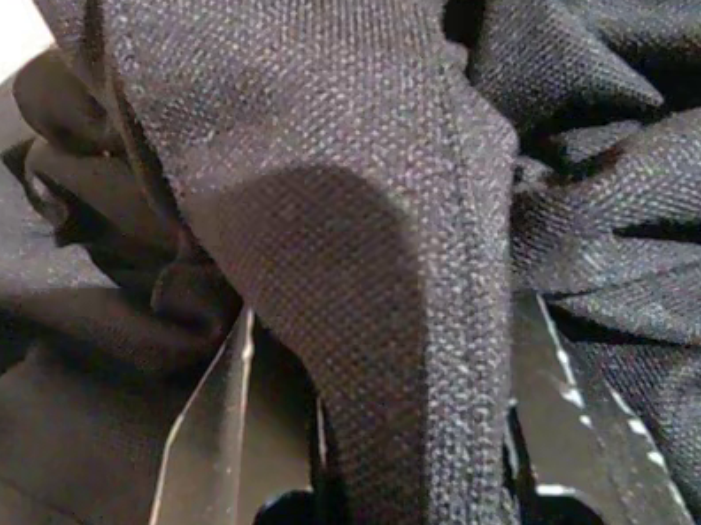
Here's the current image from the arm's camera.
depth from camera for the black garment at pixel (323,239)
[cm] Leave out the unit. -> 7.7
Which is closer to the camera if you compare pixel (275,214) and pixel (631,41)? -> pixel (275,214)
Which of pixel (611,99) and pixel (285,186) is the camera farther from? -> pixel (611,99)
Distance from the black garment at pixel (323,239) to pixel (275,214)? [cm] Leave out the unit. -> 0.7
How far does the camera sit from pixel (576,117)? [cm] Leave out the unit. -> 11.1
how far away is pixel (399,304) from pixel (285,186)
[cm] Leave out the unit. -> 1.8
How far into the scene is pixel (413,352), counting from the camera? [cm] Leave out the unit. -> 7.3
